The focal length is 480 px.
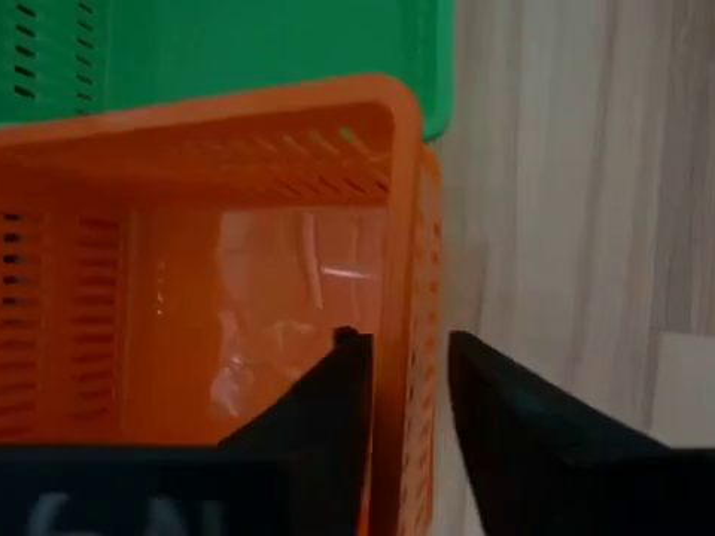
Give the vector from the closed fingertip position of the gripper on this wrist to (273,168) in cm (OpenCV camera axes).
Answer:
(-3.9, -4.9, 3.3)

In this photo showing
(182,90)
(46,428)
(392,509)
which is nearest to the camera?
(392,509)

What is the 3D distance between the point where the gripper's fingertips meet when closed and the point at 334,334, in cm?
7.3

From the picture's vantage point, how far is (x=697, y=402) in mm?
179

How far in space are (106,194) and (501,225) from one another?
0.149 meters

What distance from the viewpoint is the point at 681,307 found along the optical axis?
18.0 centimetres

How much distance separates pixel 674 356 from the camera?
180 millimetres

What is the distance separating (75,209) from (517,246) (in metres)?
0.164

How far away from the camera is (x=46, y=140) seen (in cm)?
12.9

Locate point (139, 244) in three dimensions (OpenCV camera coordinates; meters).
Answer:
(-0.088, -0.009, 0.198)

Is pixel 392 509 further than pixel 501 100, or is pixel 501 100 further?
pixel 501 100

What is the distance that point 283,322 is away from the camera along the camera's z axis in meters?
0.188

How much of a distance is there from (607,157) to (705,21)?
0.064 m

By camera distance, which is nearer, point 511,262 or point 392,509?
point 392,509

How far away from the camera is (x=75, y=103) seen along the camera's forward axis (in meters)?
0.192

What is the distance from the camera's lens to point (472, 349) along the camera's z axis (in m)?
0.093

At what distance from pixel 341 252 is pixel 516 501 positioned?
4.81 inches

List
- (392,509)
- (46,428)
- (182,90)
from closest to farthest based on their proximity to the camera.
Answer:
1. (392,509)
2. (46,428)
3. (182,90)

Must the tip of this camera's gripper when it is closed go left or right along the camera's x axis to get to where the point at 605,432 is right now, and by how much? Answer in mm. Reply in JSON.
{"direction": "right", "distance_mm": 18}

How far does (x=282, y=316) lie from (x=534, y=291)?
9.9cm

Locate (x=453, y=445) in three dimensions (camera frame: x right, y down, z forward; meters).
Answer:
(0.038, 0.070, 0.188)

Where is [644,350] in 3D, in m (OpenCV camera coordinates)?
(0.111, 0.032, 0.181)

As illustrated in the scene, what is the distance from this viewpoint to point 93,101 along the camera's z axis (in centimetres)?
19.9

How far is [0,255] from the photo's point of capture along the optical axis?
0.155m

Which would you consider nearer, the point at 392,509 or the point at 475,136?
the point at 392,509

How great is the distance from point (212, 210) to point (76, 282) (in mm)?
55

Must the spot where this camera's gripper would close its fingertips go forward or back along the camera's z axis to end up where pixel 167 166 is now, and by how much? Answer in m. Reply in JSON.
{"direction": "forward", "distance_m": 0.036}
